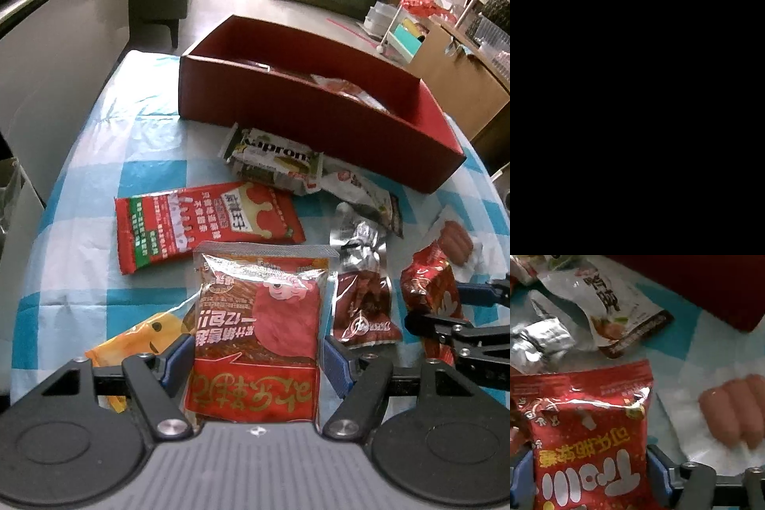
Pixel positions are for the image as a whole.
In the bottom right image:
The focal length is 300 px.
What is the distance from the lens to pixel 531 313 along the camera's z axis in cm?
20.6

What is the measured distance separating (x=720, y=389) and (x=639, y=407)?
68 millimetres

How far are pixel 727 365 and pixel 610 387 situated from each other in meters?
0.10

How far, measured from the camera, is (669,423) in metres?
0.18

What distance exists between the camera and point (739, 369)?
0.20 meters

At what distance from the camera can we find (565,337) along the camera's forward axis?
17.9 cm

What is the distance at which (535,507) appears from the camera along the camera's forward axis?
116mm

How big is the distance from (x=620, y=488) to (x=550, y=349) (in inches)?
3.67

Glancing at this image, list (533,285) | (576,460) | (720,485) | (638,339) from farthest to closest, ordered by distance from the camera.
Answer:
(533,285), (638,339), (576,460), (720,485)

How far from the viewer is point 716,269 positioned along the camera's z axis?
0.18m

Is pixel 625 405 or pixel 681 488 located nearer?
pixel 681 488

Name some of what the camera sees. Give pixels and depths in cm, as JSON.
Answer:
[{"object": "white pouch", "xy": [618, 307], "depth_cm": 20.3}, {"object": "silver pouch", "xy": [540, 343], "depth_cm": 17.3}]

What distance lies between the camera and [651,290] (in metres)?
0.22

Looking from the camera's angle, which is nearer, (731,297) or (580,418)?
(580,418)

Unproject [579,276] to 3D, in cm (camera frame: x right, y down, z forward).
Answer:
(-4.0, -7.6, 20.2)

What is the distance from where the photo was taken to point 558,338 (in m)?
0.18

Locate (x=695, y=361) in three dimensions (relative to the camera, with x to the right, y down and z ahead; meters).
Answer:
(0.039, -0.014, 0.198)

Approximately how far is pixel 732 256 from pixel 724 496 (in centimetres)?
14.2
